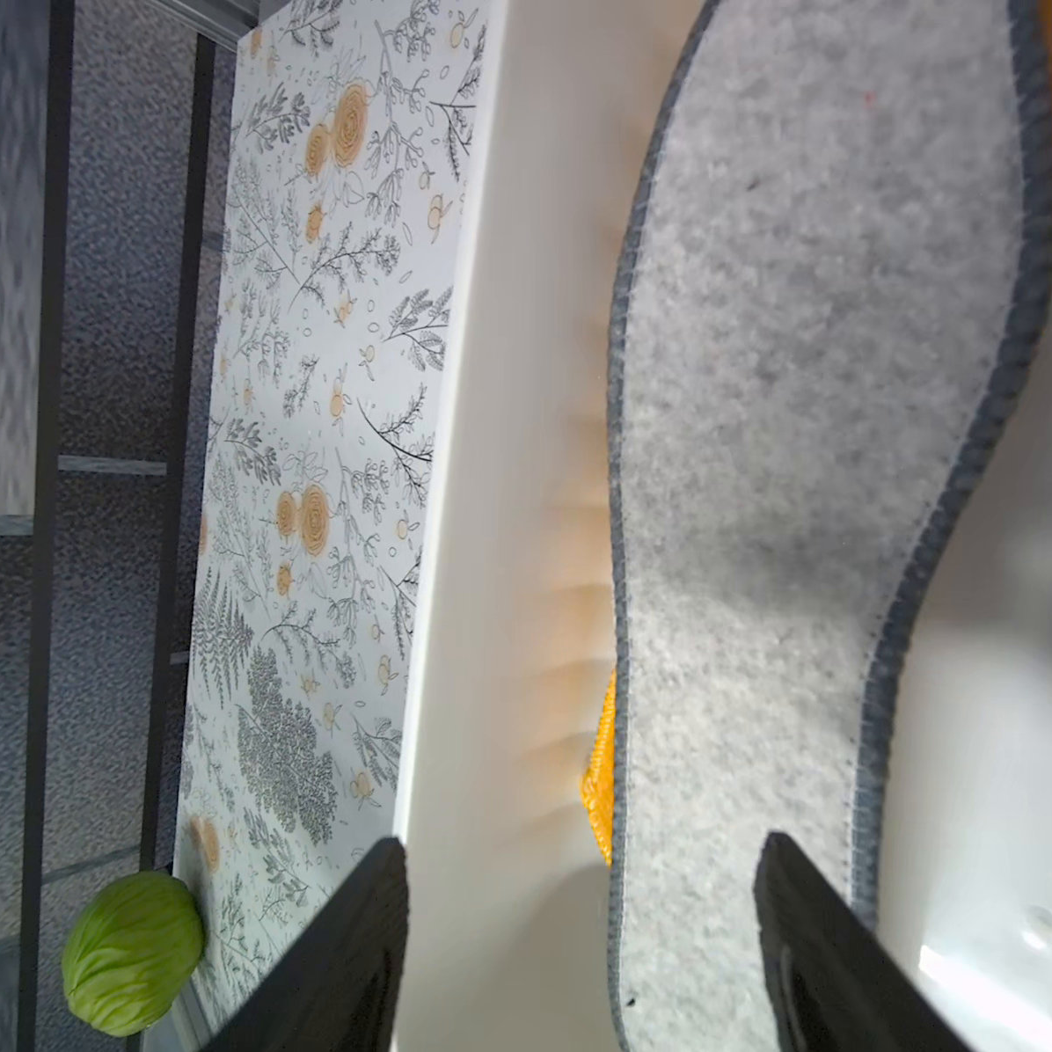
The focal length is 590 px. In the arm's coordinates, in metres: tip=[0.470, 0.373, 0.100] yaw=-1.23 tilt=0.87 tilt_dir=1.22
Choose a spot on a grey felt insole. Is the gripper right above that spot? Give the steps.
Grey felt insole: pixel (801, 456)
Going straight down, the gripper lands at: (718, 792)
Gap right in the image ≈ 0.020 m
Gap up in the image ≈ 0.066 m
Image right, in the arm's axes = (cos(yaw), sin(yaw)) = (cos(-1.23), sin(-1.23)) = (0.334, -0.942)
Image up, in the arm's axes = (-sin(yaw), cos(yaw)) = (0.942, 0.334)
Move = gap right × image right + gap up × image up = 0.020 × (0.334, -0.942) + 0.066 × (0.942, 0.334) = (0.069, 0.003) m
Goal = tip + move = (0.470, 0.373) + (0.069, 0.003) = (0.539, 0.376) m
Length of the move = √(0.069² + 0.003²) = 0.069 m
Lined up (within 0.02 m)? 0.069 ≥ 0.02, so no
